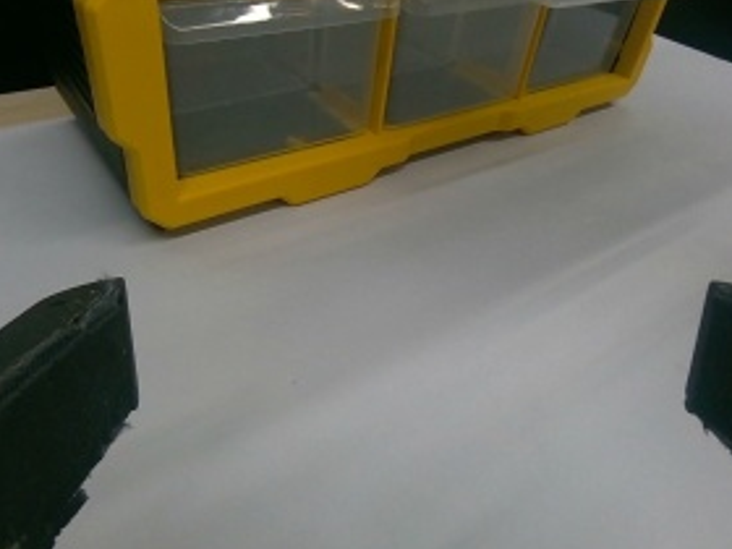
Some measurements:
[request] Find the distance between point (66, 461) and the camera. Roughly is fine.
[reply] In this image, the depth of point (66, 461) is roughly 7 cm.
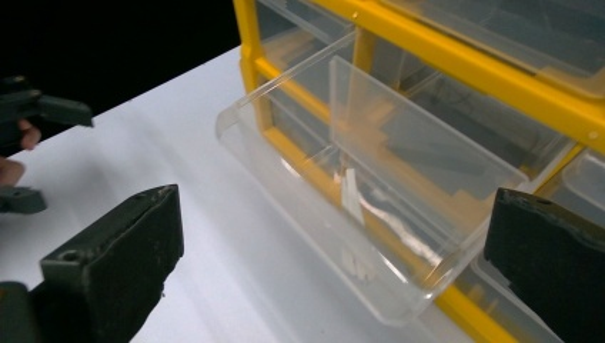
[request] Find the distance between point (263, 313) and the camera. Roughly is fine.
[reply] In this image, the depth of point (263, 313) is roughly 28 cm.
